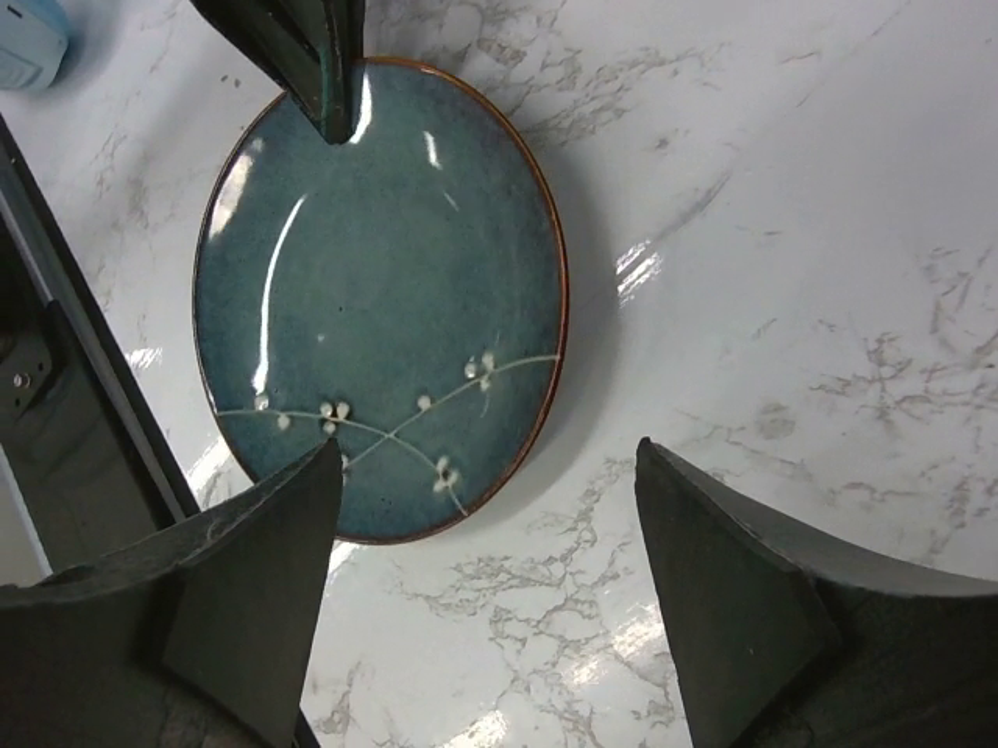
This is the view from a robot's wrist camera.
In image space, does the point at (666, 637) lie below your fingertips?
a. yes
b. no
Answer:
a
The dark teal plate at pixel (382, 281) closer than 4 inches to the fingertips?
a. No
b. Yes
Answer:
a
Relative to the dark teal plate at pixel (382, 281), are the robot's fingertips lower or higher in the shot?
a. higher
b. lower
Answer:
b
